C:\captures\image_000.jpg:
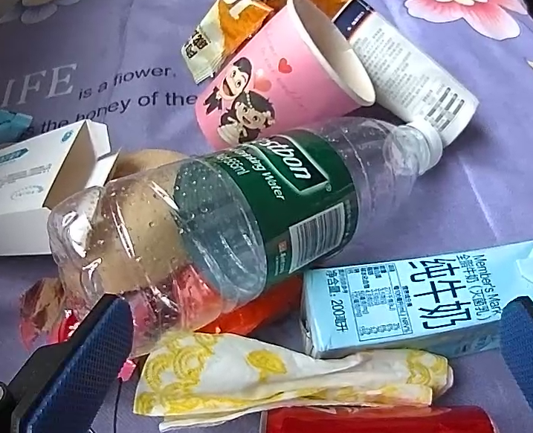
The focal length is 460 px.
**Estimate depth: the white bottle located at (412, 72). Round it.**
Around 10 in.

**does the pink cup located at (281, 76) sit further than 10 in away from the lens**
Nope.

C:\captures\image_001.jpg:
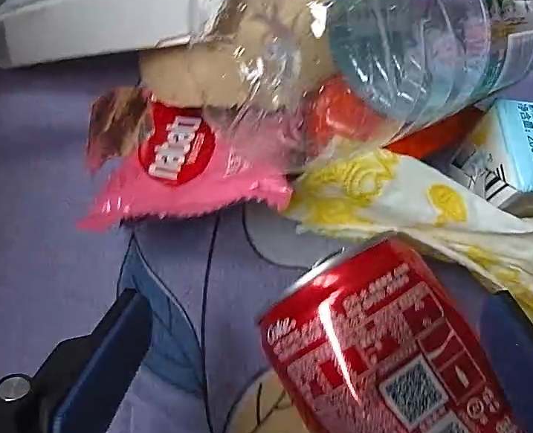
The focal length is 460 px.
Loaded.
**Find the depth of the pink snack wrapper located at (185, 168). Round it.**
Around 6 in.

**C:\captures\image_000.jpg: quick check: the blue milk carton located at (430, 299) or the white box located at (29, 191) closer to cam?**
The blue milk carton.

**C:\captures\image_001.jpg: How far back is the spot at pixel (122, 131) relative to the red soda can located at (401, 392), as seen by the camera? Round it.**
Around 2 in.

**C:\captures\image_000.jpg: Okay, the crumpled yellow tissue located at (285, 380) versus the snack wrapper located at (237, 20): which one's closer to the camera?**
The crumpled yellow tissue.

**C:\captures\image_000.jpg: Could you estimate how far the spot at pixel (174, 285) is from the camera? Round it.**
Around 6 in.

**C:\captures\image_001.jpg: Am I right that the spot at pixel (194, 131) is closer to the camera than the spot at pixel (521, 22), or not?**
Nope.

